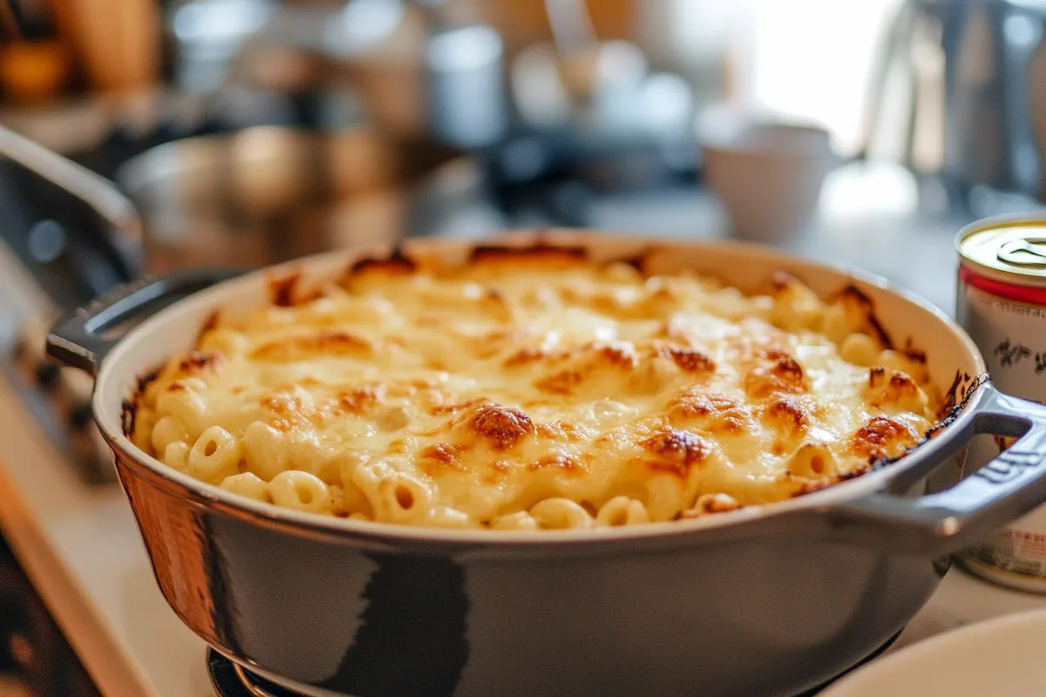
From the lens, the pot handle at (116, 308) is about 52.9 centimeters away.
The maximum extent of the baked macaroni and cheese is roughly 25.8 centimeters.
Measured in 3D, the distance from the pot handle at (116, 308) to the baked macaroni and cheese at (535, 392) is 15.1 centimeters.
